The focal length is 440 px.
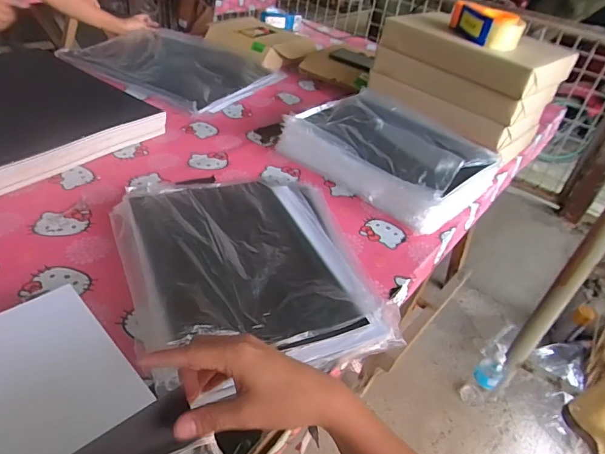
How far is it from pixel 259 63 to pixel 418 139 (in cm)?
69.8

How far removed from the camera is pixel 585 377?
1.676 meters

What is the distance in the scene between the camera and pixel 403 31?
1082 millimetres

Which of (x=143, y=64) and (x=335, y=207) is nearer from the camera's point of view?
(x=335, y=207)

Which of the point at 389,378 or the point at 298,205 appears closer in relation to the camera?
the point at 298,205

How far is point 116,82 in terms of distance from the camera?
117.4 cm

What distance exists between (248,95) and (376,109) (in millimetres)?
404

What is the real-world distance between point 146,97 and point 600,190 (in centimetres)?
162.1

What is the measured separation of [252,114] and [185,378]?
0.937m

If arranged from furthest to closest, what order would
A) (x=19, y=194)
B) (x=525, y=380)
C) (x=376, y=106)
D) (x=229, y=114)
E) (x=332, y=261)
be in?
(x=525, y=380) → (x=229, y=114) → (x=376, y=106) → (x=19, y=194) → (x=332, y=261)

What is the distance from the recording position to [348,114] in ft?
3.285

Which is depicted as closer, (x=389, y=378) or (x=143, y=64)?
(x=143, y=64)

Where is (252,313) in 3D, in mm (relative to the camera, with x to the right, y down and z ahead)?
(-69, 117, 590)

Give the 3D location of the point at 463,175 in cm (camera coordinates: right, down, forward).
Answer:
(32.4, -10.4, 88.7)

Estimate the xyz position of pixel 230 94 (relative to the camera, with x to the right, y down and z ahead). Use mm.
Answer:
(-204, -371, 1221)

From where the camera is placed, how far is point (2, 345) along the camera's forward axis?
19.79 inches

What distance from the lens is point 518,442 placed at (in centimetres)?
158.6

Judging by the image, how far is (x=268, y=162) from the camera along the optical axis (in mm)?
984

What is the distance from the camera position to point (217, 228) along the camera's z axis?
71.4 cm

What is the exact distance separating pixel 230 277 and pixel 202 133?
54.6 centimetres

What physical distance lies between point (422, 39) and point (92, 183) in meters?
0.824

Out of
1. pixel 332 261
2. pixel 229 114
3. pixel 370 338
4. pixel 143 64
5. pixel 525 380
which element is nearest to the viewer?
pixel 370 338

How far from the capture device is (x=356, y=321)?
590 millimetres
